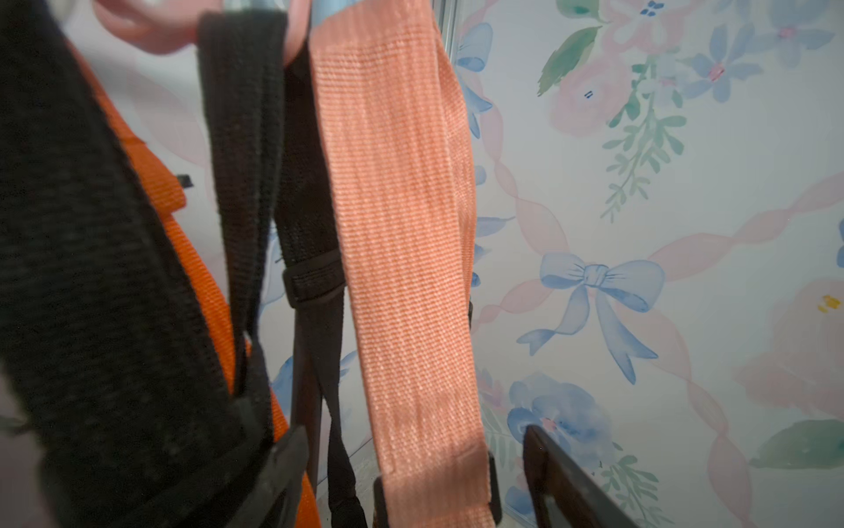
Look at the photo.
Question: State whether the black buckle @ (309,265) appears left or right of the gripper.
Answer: Left

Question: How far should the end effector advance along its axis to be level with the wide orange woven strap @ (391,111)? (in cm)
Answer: 4.1 centimetres

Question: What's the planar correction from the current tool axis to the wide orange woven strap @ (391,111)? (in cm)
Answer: Left 0.8 centimetres; up 8.8 centimetres

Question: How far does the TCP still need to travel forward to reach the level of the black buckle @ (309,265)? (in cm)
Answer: 4.7 centimetres

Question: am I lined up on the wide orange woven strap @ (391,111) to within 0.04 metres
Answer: No

